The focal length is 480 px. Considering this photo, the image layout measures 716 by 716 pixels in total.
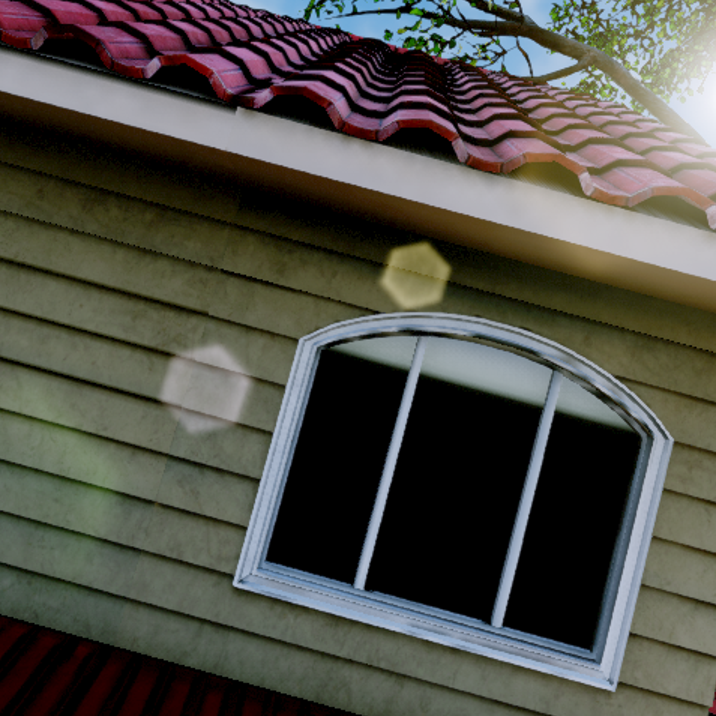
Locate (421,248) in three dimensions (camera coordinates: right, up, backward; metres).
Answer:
(0.33, 0.59, -2.54)

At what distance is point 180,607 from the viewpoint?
2494mm

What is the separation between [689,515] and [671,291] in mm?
1166

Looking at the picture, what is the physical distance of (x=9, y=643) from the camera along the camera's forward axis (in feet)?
7.66

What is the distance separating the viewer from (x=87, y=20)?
243 centimetres

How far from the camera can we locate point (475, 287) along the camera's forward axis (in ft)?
8.38

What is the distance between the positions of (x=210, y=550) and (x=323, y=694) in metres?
0.92

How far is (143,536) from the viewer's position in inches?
97.4

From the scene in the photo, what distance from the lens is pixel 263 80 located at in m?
2.31

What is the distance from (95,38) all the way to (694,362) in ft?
10.7

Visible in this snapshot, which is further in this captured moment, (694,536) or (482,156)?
(694,536)

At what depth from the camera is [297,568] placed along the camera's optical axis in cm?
259

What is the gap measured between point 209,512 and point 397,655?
120cm

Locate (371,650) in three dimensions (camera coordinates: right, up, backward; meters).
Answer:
(0.06, -1.47, -2.57)

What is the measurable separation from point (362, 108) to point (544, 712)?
3.18 m

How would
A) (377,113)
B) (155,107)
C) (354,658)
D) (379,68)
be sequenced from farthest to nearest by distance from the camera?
(379,68) > (354,658) > (377,113) > (155,107)

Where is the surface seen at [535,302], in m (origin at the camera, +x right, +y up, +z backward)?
(0.92, 0.31, -2.58)

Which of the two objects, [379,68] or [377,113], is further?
[379,68]

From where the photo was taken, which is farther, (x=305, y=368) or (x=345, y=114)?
(x=305, y=368)

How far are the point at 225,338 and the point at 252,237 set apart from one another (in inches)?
21.7

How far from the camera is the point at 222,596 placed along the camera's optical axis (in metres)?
2.52

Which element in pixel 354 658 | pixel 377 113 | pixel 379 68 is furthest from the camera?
pixel 379 68

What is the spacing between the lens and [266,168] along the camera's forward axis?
2093mm
